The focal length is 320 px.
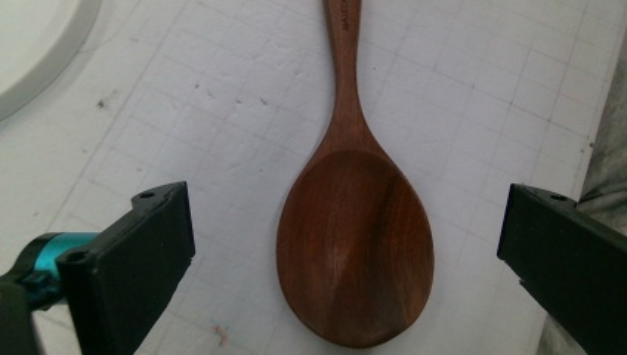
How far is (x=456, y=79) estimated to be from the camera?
185 mm

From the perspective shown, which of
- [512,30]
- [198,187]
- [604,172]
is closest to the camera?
[198,187]

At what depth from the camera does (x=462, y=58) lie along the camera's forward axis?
0.616 feet

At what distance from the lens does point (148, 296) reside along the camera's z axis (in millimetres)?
70

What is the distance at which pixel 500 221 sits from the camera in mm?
170

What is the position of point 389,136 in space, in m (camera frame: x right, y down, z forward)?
(0.042, -0.022, 0.177)

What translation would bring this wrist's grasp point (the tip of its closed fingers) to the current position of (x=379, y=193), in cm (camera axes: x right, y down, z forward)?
(2.3, 0.0, 4.4)

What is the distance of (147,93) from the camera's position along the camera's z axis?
0.177 metres

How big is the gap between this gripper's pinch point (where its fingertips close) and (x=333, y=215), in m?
0.044

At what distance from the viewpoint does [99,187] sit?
0.166 metres

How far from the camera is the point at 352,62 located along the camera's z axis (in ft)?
0.559

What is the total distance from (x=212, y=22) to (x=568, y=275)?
0.199 meters

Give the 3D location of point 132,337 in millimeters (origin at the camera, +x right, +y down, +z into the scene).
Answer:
(-36, 32, 63)

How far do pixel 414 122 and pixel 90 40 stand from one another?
0.189m

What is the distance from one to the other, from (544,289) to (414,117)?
118 millimetres

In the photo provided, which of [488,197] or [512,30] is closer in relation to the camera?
[488,197]

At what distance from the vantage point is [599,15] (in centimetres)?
19.7

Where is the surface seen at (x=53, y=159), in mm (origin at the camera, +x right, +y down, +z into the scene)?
(-137, -10, 168)

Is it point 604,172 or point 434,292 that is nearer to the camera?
point 434,292

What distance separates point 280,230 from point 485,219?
10.9 centimetres

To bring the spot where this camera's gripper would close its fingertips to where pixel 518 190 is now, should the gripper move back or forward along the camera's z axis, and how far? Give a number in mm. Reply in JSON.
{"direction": "back", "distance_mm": 26}

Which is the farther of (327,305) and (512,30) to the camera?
(512,30)

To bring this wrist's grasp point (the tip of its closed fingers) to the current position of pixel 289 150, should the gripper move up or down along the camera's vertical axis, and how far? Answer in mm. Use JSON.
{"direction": "up", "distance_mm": 22}

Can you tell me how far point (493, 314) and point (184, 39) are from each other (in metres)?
0.223

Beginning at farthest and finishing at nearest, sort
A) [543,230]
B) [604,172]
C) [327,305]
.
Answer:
[604,172] > [327,305] > [543,230]

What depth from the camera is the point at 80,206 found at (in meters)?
0.164

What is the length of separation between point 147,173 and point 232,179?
4.5 cm
